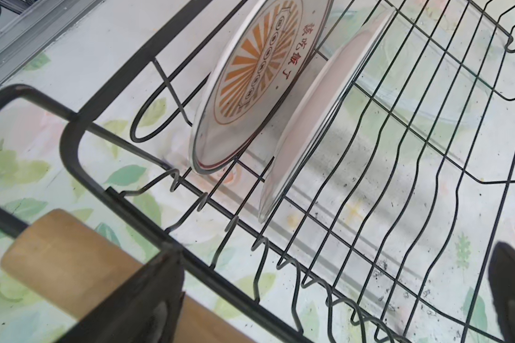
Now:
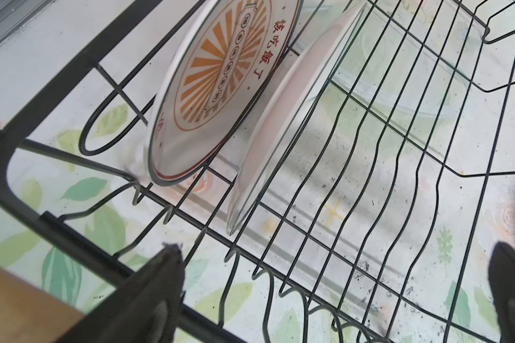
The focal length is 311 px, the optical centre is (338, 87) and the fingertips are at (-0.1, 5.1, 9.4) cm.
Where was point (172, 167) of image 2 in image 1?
[208, 157]
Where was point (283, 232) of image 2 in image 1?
[306, 227]
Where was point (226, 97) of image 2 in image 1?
[257, 95]
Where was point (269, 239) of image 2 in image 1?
[293, 233]
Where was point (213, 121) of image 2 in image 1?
[244, 117]
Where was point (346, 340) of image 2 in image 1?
[366, 335]
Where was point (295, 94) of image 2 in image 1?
[330, 92]
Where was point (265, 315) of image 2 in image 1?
[294, 299]
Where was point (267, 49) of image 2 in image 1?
[296, 51]
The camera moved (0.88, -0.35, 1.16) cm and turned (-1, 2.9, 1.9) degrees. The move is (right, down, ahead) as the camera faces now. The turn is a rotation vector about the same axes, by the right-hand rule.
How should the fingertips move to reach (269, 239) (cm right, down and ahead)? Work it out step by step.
In image 1: (293, 233)
Lens distortion: small, but non-square pixels can throw off triangulation
Depth by eye: about 28.4 cm
Right of the camera: about -6.2 cm
Down from the camera: about 13.0 cm
From the fingertips = (right, down, depth) - fingertips = (-6.2, 13.0, 28.4) - (-0.1, 5.1, 9.4) = (-6.1, 7.9, 19.0) cm
Between the fingers? no
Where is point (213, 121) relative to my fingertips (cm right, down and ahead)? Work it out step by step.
In image 1: (244, 117)
Lens distortion: small
Without the rotation = (244, 117) rotated by (1, -2.9, -1.9) degrees = (228, 115)
Disparity in x = 228 - 213 = 15 px
Pixels from centre = 228 - 338 = -110 px
Depth = (focal length * move right - pixels from centre * move ahead) / disparity = (311 * 0.88 - (-110) * 1.16) / 15 = (273.68 - (-127.6)) / 15 = 401.28 / 15 = 26.8 cm
Right of the camera: about -10.8 cm
Down from the camera: about 2.7 cm
From the fingertips = (right, down, depth) - fingertips = (-10.8, 2.7, 26.8) - (-0.1, 5.1, 9.4) = (-10.7, -2.4, 17.4) cm
Between the fingers? no
